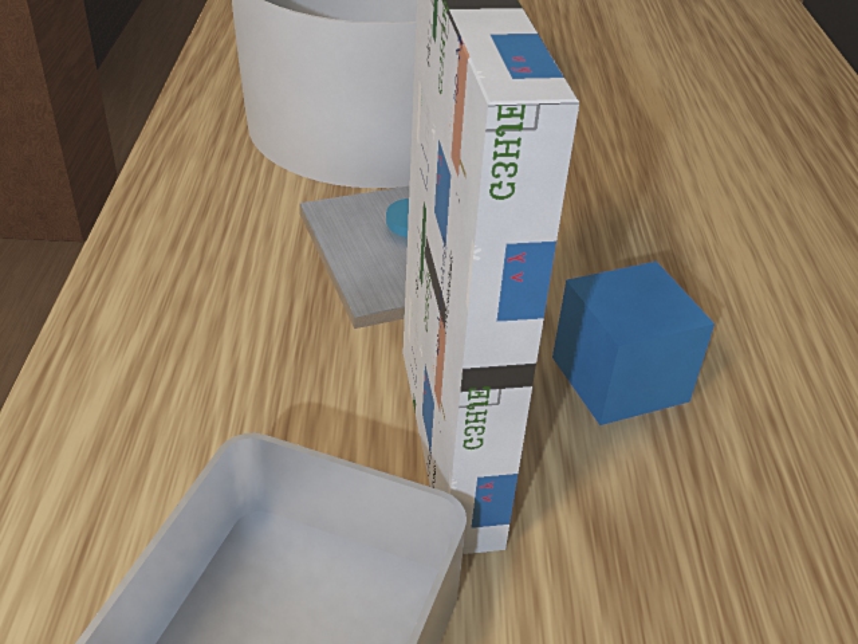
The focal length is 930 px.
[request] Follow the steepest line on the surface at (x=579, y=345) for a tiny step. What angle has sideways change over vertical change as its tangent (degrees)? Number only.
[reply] 0
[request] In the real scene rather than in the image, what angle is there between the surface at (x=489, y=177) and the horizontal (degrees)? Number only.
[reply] 90
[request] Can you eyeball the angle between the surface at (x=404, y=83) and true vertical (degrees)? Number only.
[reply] 1
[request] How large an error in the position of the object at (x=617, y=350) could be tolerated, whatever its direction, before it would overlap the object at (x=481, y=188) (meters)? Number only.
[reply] 0.060
